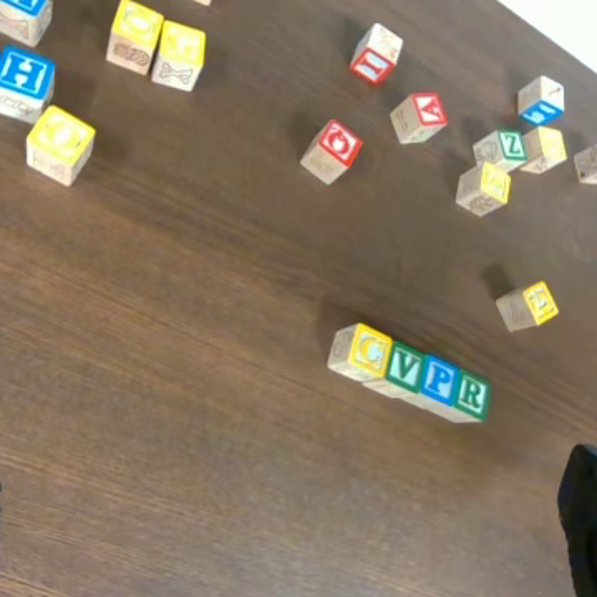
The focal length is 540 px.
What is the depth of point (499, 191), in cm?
46.5
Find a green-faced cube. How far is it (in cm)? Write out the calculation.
Position in the image: (499, 150)
Edge pixels: (477, 157), (523, 146)
Size in the image = √((523 − 477)² + (157 − 146)²) = 47 px
True size ≈ 4.1 cm
Distance = focal length × true size / size in the image = 540 × 4.1 / 47 = 47.1 cm
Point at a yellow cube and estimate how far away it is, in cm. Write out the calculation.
Position in the image: (60, 138)
Edge pixels: (43, 173), (74, 119)
Size in the image = √((74 − 43)² + (173 − 119)²) = 62 px
True size ≈ 4.0 cm
Distance = focal length × true size / size in the image = 540 × 4.0 / 62 = 34.8 cm
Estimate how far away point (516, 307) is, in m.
0.46
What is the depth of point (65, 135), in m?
0.32
